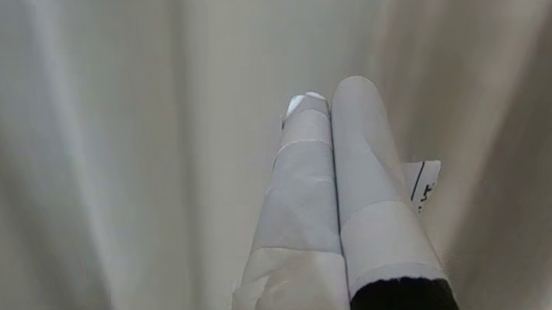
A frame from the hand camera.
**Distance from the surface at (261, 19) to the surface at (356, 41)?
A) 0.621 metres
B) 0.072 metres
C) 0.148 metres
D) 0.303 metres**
B

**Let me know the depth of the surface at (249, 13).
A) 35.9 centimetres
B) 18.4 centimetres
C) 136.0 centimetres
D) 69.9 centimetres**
A

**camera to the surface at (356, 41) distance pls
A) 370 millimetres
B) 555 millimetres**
A

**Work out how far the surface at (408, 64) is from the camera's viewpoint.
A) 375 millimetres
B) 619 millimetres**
A

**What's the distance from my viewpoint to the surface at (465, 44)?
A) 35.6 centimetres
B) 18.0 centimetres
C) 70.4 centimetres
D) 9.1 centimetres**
A

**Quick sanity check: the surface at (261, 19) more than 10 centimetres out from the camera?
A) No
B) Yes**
B

